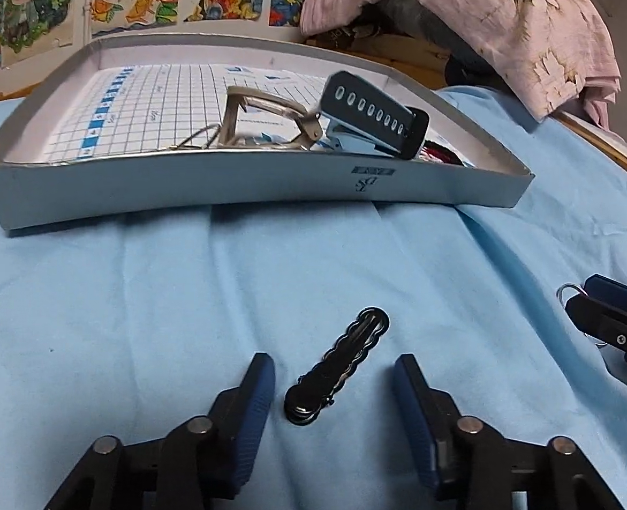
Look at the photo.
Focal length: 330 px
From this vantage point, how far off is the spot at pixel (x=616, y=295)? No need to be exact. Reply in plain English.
5 inches.
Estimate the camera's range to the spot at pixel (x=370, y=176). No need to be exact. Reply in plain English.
It's roughly 6 inches from the lens.
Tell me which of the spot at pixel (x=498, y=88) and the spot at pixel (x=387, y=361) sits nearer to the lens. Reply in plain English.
Pretty sure it's the spot at pixel (x=387, y=361).
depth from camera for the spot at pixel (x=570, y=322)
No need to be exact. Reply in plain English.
Approximately 5 inches.
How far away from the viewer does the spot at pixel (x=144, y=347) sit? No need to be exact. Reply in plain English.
It's roughly 4 inches from the lens.
